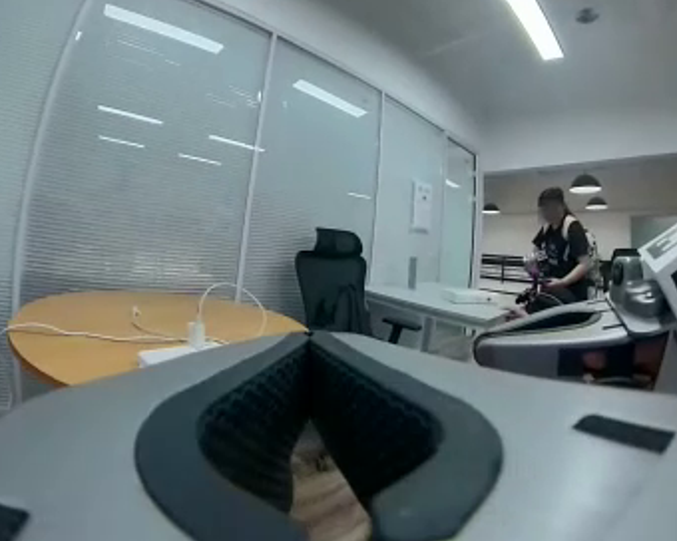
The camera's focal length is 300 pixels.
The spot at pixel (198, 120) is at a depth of 130cm.
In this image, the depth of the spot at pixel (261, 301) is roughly 174cm.
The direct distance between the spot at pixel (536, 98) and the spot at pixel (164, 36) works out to 419cm.
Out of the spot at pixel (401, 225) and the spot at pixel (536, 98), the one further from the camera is the spot at pixel (536, 98).
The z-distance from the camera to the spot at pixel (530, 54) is 254cm.
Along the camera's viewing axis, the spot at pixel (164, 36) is 106cm out.
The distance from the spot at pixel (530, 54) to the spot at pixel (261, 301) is 376cm.
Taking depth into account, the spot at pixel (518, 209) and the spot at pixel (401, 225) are 355cm apart.
